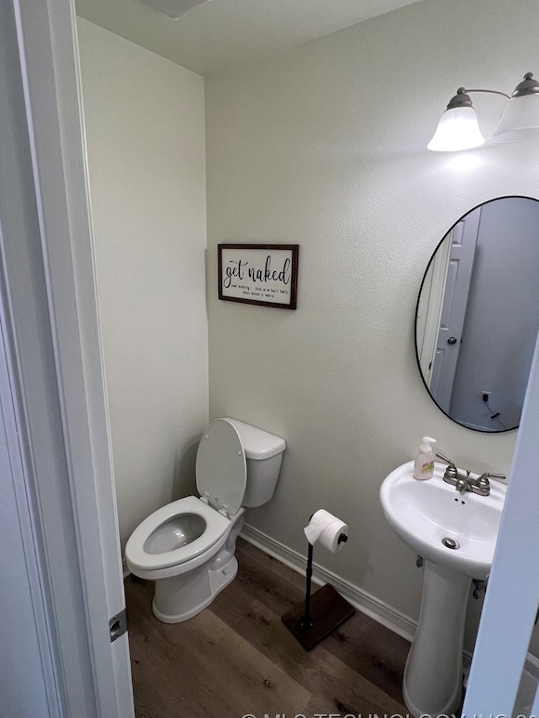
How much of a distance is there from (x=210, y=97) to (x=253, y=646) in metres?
2.52

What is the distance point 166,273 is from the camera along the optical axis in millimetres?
1925

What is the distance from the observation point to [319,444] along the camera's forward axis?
1.87m

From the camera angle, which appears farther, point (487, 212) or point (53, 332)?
point (487, 212)

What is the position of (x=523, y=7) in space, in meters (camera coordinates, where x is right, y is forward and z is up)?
(0.75, 1.12, 1.04)

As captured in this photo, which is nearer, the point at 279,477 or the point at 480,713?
the point at 480,713

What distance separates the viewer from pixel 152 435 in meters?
2.04

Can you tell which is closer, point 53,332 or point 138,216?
point 53,332

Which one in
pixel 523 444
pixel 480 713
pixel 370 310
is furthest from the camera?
pixel 370 310

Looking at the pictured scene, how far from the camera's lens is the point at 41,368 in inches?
22.8

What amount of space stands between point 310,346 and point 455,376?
2.03 ft

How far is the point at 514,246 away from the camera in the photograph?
1271mm

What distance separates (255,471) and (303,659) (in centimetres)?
76

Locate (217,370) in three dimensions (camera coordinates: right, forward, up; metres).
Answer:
(-0.29, 2.21, -0.06)

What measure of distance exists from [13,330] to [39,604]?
501 mm

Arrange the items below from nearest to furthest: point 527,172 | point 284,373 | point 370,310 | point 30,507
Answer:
point 30,507, point 527,172, point 370,310, point 284,373

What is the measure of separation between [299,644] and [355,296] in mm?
1488

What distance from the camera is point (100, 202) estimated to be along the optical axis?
5.31 ft

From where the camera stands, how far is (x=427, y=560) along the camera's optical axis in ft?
4.27

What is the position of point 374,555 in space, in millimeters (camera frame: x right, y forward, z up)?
(471, 1794, -885)

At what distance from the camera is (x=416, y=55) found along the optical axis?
1.31 m

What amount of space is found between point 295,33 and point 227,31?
0.26 m

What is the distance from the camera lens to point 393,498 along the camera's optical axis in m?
1.41
